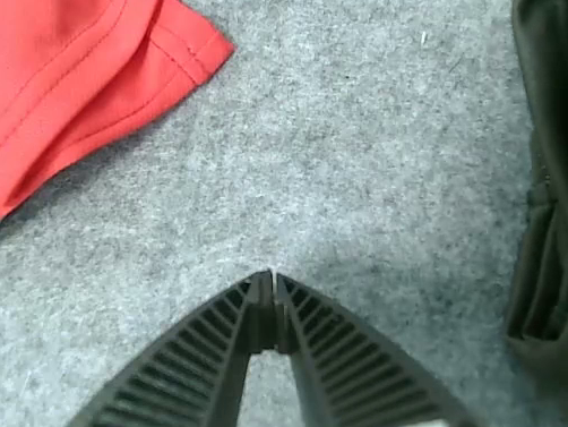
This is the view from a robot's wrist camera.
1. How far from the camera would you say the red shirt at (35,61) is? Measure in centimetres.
It's about 15.7 cm away.
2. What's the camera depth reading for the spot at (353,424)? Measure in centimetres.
Estimated at 8.2 cm.
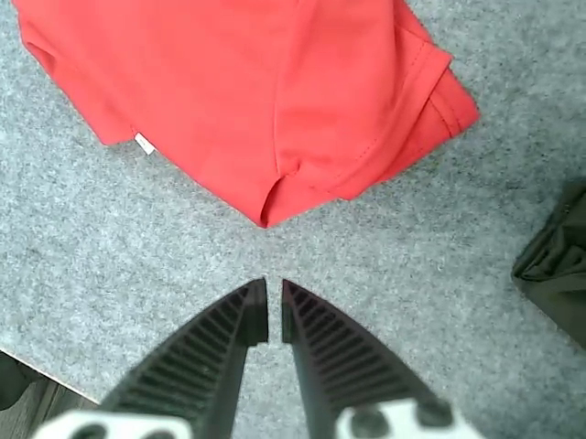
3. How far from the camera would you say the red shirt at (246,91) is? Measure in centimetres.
It's about 20.5 cm away.
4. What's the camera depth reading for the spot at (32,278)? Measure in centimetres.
Estimated at 27.9 cm.
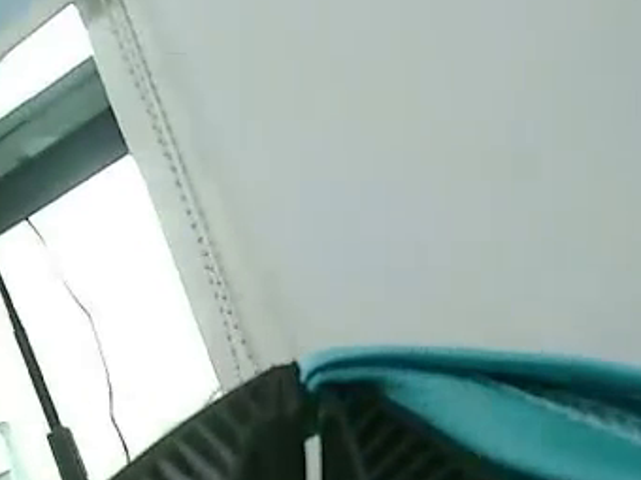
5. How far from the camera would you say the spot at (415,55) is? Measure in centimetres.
It's about 59.9 cm away.
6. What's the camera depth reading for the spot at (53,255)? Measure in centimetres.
Estimated at 94.2 cm.
